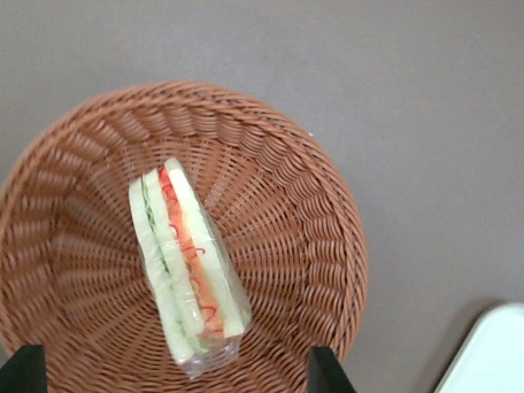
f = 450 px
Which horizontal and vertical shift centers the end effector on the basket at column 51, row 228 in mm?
It needs 122 mm to the left and 3 mm up.
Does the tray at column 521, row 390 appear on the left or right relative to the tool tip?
Right!
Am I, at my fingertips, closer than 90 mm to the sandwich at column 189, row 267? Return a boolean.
false
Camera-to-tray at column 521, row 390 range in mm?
It's about 407 mm away.
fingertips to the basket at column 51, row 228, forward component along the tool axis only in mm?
Close to 213 mm.
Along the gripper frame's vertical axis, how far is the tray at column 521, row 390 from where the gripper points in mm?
Jog 151 mm down.
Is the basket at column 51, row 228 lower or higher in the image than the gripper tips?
The basket at column 51, row 228 is higher in the image.
